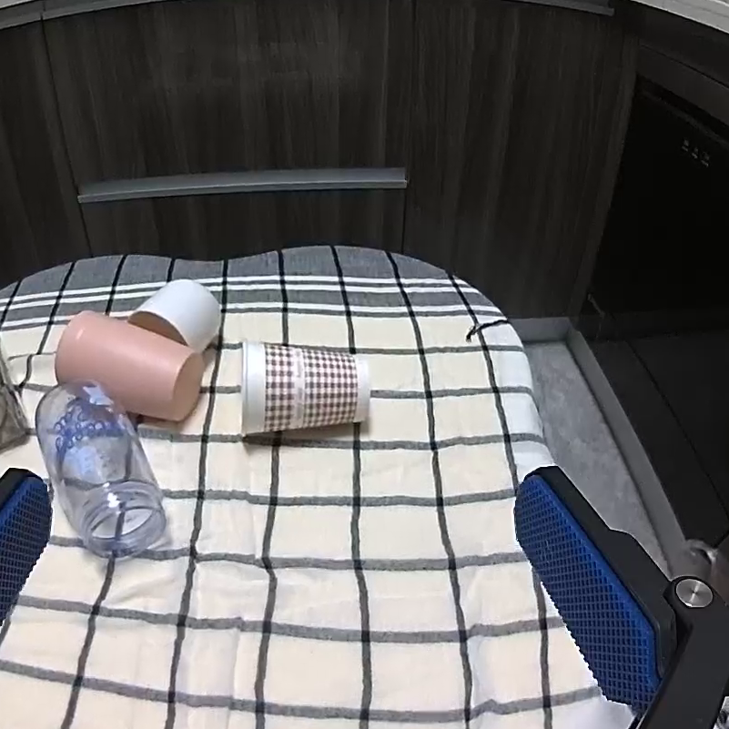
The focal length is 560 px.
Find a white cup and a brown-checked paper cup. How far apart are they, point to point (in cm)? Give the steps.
White cup: at (180, 313), depth ≈ 46.2 cm
Brown-checked paper cup: at (291, 387), depth ≈ 39.8 cm
Gap in the image plane ≈ 10.5 cm
Depth gap = 46.2 - 39.8 = 6.4 cm
Distance = sqrt(gap in the image plane^2 + depth gap^2) = sqrt(10.5^2 + 6.4^2) = 12.3 cm
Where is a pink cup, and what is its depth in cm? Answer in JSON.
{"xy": [149, 375], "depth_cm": 41.7}
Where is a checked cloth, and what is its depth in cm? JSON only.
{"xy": [337, 671], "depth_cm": 27.8}
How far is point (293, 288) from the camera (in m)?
0.584
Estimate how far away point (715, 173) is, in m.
0.603
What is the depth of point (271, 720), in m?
0.254
